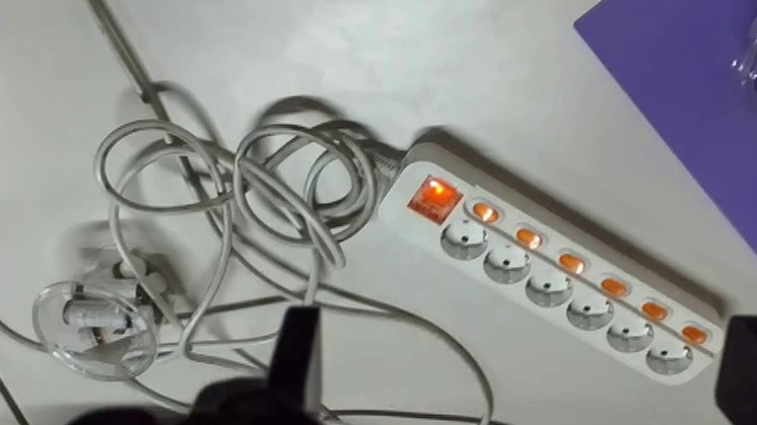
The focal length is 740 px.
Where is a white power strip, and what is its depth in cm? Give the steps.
Location: (524, 253)
Edges: (529, 310), (578, 228)
Span in the image = √((578 − 529)² + (310 − 228)²) = 96 px
True span ≈ 8.4 cm
Distance from the camera = focal length × true span ÷ span in the image = 740 × 8.4 ÷ 96 = 64.8 cm
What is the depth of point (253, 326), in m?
0.752
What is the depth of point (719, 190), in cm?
59.1
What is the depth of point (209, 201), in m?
0.640
